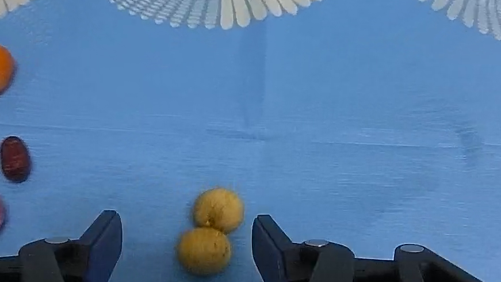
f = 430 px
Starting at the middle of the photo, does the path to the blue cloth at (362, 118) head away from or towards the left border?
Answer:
away from
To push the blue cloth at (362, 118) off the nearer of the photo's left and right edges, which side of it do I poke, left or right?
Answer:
left
